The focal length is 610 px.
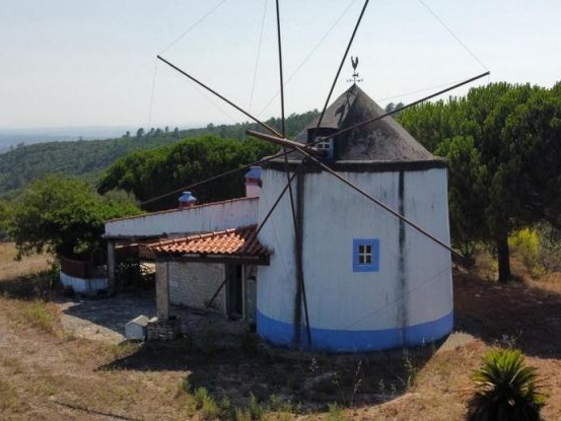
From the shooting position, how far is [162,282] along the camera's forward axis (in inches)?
682

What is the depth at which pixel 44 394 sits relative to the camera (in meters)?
13.5

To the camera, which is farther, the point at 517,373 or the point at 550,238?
the point at 550,238

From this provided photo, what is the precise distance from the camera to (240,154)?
37.4m

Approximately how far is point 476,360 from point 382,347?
2.32 meters

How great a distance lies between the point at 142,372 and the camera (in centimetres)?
1483

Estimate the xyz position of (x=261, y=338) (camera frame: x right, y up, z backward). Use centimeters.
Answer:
(-55, -362, -1717)

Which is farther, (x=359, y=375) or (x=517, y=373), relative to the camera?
(x=359, y=375)

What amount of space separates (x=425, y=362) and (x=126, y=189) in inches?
1190

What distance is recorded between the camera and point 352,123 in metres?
16.7

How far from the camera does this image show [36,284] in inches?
995

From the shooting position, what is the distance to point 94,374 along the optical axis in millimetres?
14749

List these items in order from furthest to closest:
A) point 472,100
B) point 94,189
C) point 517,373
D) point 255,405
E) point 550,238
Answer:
1. point 94,189
2. point 550,238
3. point 472,100
4. point 255,405
5. point 517,373

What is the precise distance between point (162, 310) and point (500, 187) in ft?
38.7

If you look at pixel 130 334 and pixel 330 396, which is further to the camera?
pixel 130 334

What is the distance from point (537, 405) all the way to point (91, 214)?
18.7 metres

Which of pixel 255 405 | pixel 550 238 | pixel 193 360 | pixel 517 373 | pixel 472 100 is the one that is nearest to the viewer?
pixel 517 373

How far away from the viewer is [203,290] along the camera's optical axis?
20.6m

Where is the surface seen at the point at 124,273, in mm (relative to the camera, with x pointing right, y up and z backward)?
(-6258, -2518, -24210)

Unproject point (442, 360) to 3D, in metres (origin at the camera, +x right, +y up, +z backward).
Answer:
(4.01, -3.71, -15.07)

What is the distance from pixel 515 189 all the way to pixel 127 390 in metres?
14.1

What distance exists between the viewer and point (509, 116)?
2116 centimetres

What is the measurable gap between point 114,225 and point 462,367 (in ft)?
46.0
